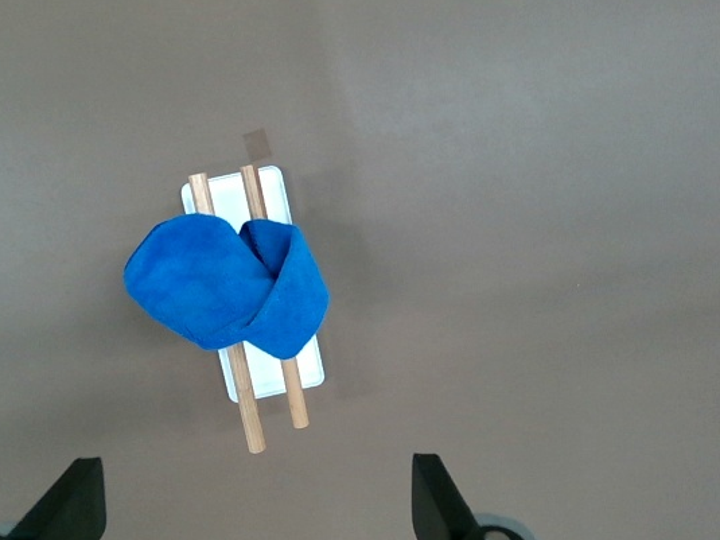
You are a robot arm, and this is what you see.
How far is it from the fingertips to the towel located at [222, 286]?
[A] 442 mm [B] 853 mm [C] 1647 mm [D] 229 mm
[D]
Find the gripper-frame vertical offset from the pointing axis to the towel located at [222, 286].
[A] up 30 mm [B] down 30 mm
[A]
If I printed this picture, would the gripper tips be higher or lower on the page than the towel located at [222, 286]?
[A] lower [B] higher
[A]
